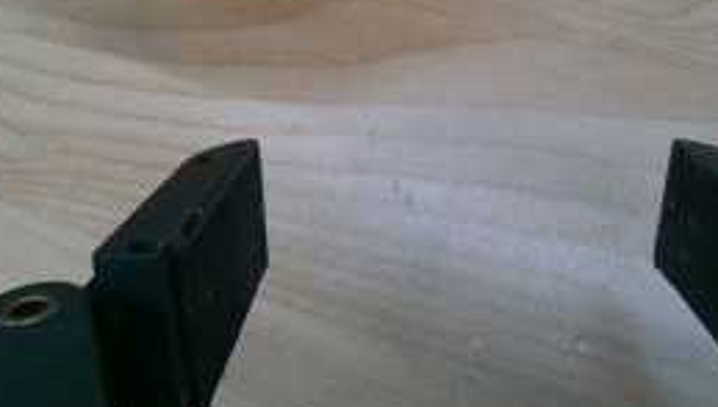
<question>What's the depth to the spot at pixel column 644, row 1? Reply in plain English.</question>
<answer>I'd say 0.148 m.</answer>
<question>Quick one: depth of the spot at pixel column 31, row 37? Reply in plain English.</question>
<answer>Roughly 0.185 m.</answer>
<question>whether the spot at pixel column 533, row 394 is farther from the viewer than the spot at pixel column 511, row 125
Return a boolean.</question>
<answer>false</answer>
